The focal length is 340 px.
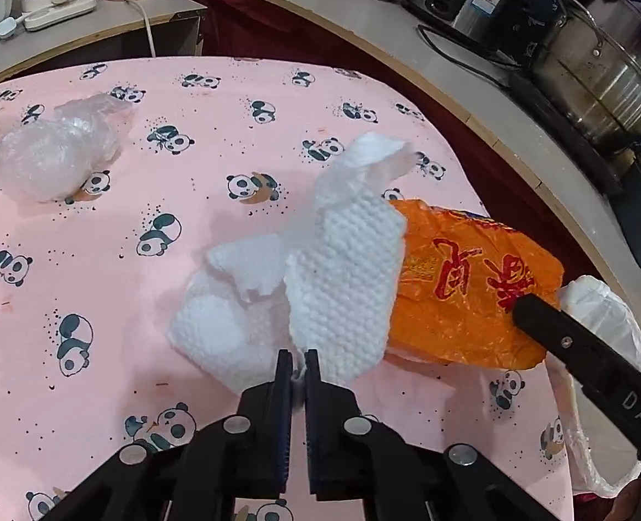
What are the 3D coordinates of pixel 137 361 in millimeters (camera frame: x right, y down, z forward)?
(-91, 50, 145)

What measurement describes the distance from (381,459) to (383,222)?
0.271 ft

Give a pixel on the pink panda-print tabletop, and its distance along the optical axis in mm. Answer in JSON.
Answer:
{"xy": [88, 266], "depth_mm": 160}

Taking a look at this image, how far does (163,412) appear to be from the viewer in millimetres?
138

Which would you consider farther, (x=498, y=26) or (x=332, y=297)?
(x=498, y=26)

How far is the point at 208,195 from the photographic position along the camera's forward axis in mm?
210

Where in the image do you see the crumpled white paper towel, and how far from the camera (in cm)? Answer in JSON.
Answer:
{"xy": [330, 292], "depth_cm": 12.6}

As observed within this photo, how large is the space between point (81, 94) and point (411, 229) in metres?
0.303

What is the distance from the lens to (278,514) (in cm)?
12.9

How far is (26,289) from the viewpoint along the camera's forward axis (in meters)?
0.138

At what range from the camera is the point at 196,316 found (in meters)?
0.154

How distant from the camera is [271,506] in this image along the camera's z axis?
13.0 cm

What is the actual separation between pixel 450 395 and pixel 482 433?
1.46 inches

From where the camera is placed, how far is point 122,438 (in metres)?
0.124

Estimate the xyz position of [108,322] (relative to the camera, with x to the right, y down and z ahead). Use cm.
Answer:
(-11.0, 3.2, 14.9)

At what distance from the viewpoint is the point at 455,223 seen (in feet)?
0.584

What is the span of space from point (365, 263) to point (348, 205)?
0.87 inches

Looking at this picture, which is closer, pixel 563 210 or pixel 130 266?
pixel 130 266

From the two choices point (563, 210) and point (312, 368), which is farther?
point (563, 210)
